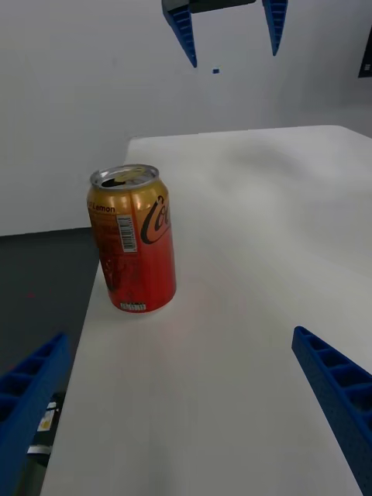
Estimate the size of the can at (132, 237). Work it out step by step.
Actual size ≈ 12.5 cm
Edges: (123, 166), (143, 312)
Apparent size = √((143 - 123)² + (312 - 166)²) = 147 px
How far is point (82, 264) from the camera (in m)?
1.71
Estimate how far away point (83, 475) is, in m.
0.17
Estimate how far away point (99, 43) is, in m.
1.44
